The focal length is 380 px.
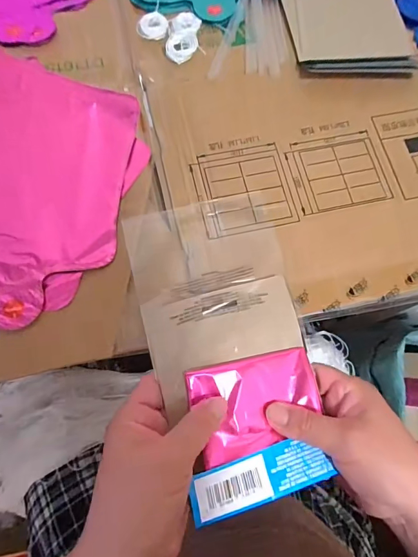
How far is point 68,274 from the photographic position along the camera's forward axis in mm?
295

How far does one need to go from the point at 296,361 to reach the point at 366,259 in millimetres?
110

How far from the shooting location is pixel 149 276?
11.86 inches

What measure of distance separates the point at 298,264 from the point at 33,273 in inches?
8.41

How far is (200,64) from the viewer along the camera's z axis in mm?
369

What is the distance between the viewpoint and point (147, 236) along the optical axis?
0.31m

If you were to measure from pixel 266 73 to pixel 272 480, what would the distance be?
0.35 meters

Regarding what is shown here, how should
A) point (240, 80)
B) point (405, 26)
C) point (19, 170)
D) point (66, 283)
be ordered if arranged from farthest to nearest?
point (405, 26), point (240, 80), point (19, 170), point (66, 283)

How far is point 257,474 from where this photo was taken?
244mm

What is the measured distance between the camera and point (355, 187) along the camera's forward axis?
335 millimetres

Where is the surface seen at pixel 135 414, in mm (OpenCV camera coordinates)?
(-48, 88, 244)

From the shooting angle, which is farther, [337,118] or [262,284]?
[337,118]

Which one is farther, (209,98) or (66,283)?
(209,98)

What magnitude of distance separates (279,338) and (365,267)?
0.10 metres

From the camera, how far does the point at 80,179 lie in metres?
0.32

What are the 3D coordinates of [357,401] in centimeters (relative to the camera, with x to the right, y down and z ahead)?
(10.3, 8.6, 26.0)

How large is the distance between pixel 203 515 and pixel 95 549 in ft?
0.20

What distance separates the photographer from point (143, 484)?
21.4cm

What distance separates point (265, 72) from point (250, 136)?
0.07m

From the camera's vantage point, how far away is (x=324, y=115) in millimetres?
356

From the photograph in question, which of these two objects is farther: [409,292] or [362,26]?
[362,26]

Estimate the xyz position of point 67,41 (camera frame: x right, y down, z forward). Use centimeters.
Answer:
(-14.4, -24.1, 38.1)

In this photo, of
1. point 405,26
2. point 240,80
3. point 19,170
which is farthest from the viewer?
point 405,26
